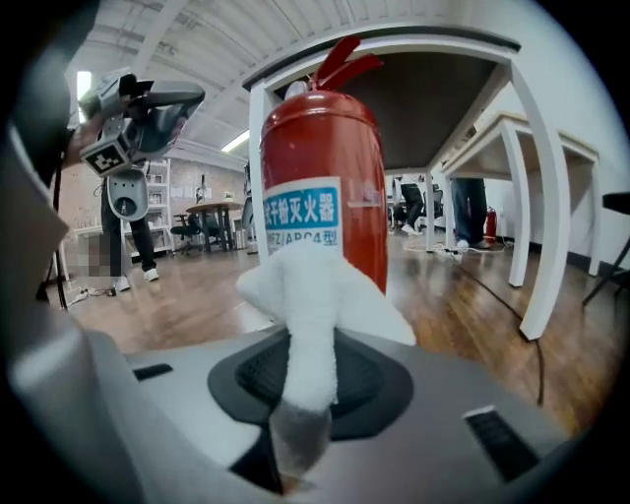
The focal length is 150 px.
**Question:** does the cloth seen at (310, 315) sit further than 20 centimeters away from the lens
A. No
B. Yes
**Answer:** A

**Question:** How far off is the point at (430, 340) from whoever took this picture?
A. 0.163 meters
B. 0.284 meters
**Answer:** B

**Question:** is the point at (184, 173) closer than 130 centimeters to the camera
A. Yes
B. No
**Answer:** B

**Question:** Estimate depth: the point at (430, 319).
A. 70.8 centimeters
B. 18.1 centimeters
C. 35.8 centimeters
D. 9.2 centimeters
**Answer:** C

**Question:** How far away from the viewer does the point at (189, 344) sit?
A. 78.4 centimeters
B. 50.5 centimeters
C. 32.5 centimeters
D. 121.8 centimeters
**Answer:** C

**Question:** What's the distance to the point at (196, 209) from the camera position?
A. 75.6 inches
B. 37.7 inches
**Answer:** A

